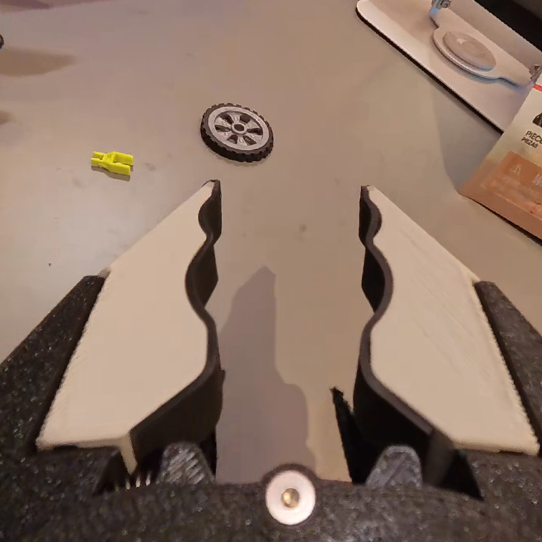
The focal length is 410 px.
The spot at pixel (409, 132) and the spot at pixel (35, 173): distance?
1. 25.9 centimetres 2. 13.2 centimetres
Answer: 1. 25.9 centimetres
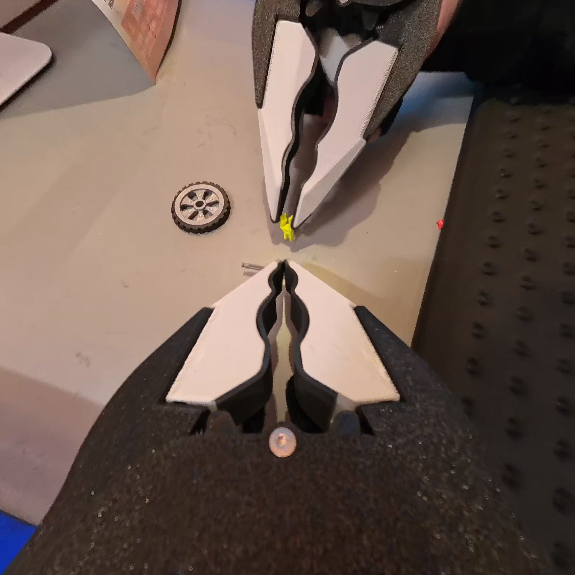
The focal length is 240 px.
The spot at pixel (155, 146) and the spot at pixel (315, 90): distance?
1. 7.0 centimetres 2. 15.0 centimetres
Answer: 2. 15.0 centimetres
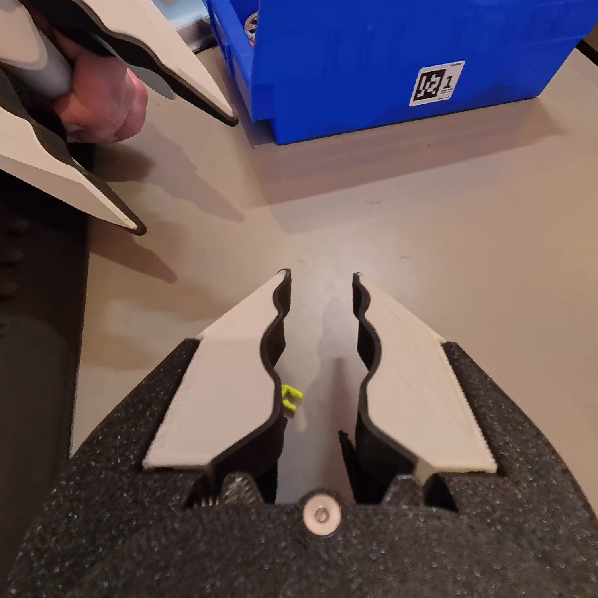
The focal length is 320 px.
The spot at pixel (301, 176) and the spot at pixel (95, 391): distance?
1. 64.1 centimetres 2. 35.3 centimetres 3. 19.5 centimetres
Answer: 3. 19.5 centimetres
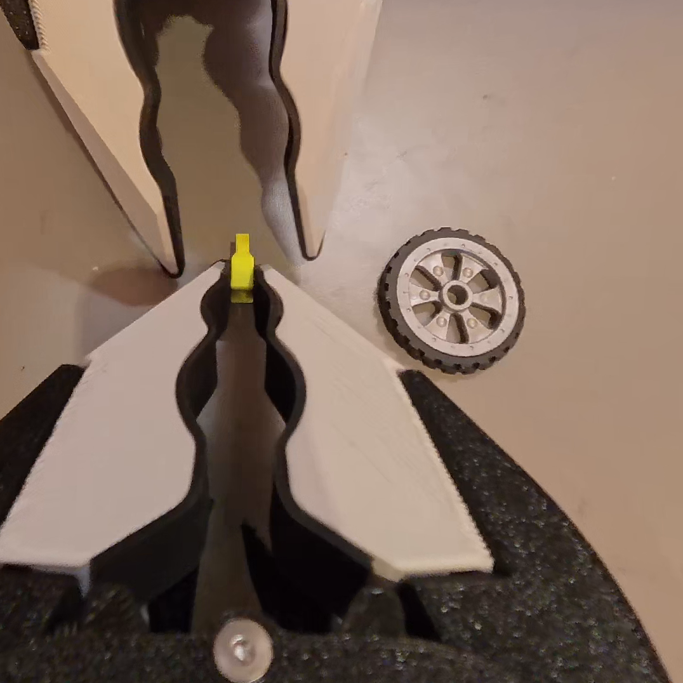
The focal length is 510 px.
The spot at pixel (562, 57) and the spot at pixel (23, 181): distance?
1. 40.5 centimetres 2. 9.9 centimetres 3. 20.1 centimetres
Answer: 3. 20.1 centimetres
